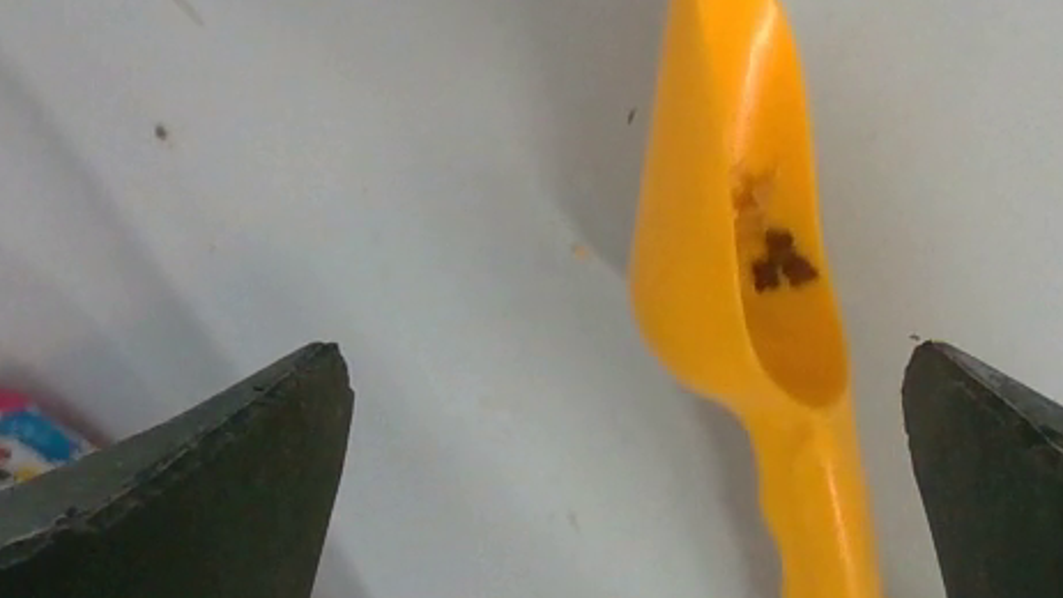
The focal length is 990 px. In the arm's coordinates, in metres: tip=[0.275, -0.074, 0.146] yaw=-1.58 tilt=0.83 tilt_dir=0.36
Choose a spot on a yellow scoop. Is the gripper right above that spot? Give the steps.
Yellow scoop: at (725, 267)
Where the gripper would land: (798, 260)
Gap right in the image ≈ -0.006 m
Gap up in the image ≈ 0.004 m
Image right, in the arm's axes = (cos(yaw), sin(yaw)) = (cos(-1.58), sin(-1.58)) = (-0.009, -1.000)
Image up, in the arm's axes = (-sin(yaw), cos(yaw)) = (1.000, -0.009)
Move = gap right × image right + gap up × image up = -0.006 × (-0.009, -1.000) + 0.004 × (1.000, -0.009) = (0.004, 0.006) m
New position = tip + move = (0.275, -0.074) + (0.004, 0.006) = (0.279, -0.068) m
Distance to move = √(0.004² + 0.006²) = 0.007 m
Lined up (within 0.02 m)? 0.007 < 0.02, so yes
